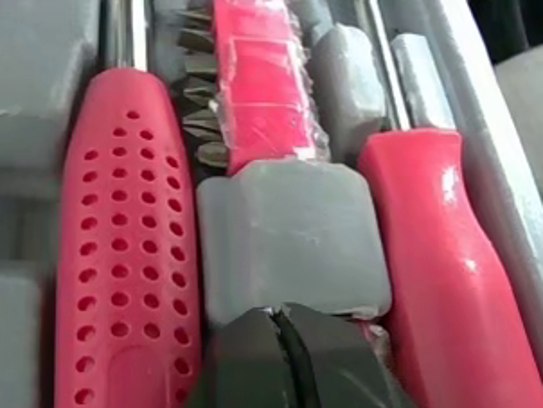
Along the camera's viewing axis, pixel (342, 241) is 4.4 inches out.
In this image, the depth of pixel (515, 340) is roughly 4.1 inches.
The range from the camera to pixel (49, 128) is 4.6 inches.
When pixel (344, 354) and pixel (533, 374) are compared by distance to the camera, the closer is pixel (344, 354).
The camera sees pixel (437, 196) at a depth of 4.7 inches.
From the lens, pixel (267, 175) is about 4.6 inches away.
Taking depth into account, pixel (437, 196) and pixel (342, 241) are 0.8 inches apart.
Straight-line distance, pixel (49, 128) to pixel (344, 354): 2.5 inches.
